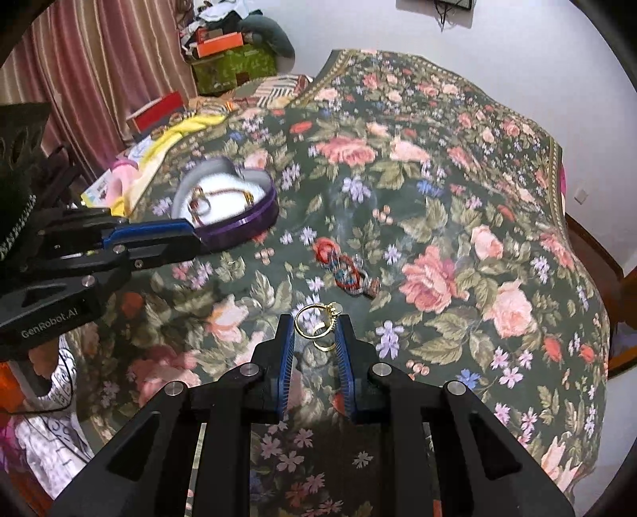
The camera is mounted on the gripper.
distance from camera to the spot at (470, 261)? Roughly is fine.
17 cm
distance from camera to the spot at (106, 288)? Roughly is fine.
8 cm
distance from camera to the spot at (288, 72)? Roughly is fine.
140 cm
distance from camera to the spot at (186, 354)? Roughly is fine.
15 cm
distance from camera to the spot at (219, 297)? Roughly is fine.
18 cm
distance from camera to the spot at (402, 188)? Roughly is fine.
21 cm
